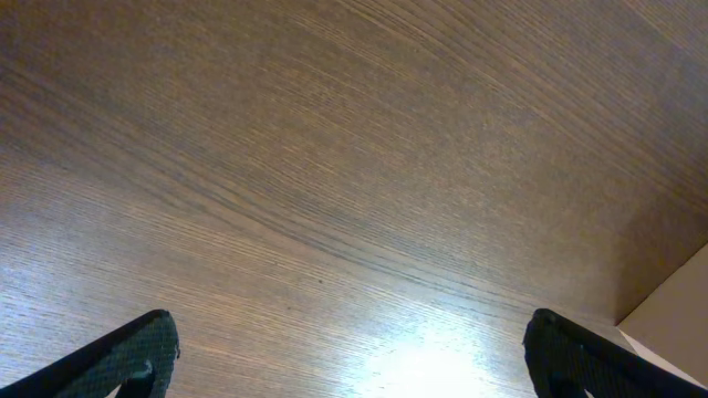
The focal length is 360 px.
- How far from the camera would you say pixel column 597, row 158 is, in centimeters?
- 30.6 centimeters
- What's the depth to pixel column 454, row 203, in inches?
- 11.3 inches
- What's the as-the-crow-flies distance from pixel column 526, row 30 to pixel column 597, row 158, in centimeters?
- 12.9 centimeters
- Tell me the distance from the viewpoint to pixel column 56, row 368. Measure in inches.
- 2.5 inches
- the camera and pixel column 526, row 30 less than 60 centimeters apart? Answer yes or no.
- yes
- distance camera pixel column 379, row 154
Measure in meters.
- 0.264 meters
